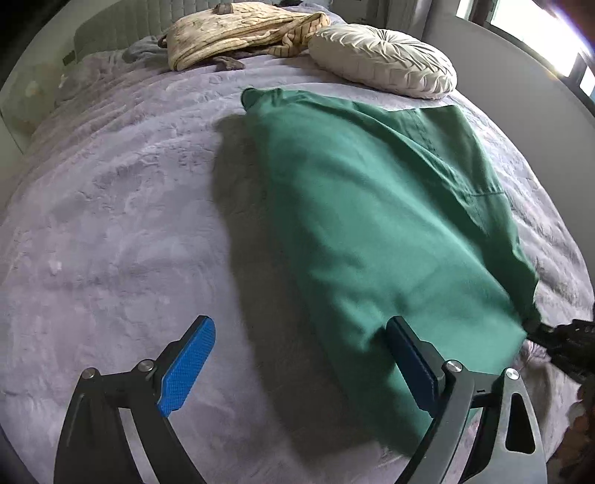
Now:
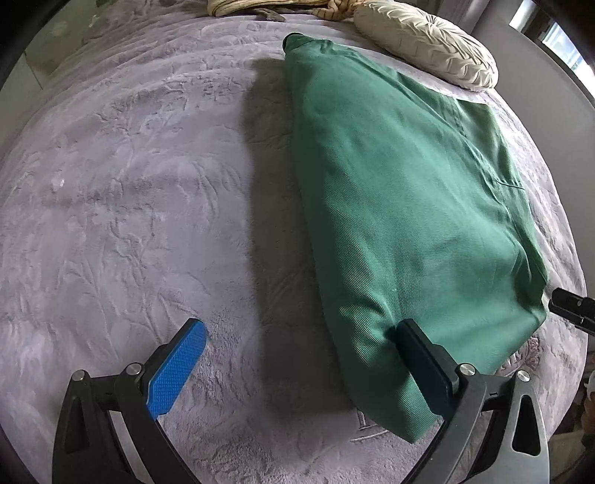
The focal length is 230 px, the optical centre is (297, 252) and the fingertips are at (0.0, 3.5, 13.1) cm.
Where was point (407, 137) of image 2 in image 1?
[372, 176]
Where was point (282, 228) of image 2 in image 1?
[276, 297]
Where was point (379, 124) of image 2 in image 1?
[341, 169]
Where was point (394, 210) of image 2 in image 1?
[372, 261]
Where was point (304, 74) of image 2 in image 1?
[262, 135]
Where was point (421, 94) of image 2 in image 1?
[382, 118]
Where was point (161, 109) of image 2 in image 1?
[142, 185]
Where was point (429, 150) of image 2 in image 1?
[397, 182]
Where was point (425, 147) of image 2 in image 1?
[393, 181]
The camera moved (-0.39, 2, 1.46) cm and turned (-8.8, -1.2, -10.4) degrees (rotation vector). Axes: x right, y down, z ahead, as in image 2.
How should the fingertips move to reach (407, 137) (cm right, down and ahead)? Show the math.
In image 1: (372, 176)
Lens distortion: too large to triangulate
Depth ≈ 14.2 cm
Right of the camera ≈ 8.1 cm
Down from the camera ≈ -8.6 cm
From the fingertips = (right, down, depth) - fingertips = (8.1, -8.6, 14.2) - (0.0, 3.5, 13.1) = (8.1, -12.1, 1.1) cm
Between the fingers? no
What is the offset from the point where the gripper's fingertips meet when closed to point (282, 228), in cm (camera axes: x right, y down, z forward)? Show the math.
In image 1: (276, 297)
Lens distortion: small
Without the rotation = (276, 297) rotated by (8.8, 1.2, 10.4) degrees = (277, 257)
Disparity in y = 257 - 228 = 29 px
Pixels from centre = 257 - 252 = 5 px
Depth = (focal length * move down - pixels from centre * move ahead) / disparity = (230 * 2 - 5 * 1.46) / 29 = (460 - 7.3) / 29 = 452.7 / 29 = 15.6 cm
Right of the camera = (x - centre x) * depth / focal length = (282 - 297) * 15.6 / 230 = -1.0 cm
Down from the camera = (y - centre y) * depth / focal length = (228 - 252) * 15.6 / 230 = -1.6 cm
From the fingertips = (right, down, depth) - fingertips = (-1.0, -1.6, 15.6) - (0.0, 3.5, 13.1) = (-1.0, -5.1, 2.5) cm
Between the fingers? no
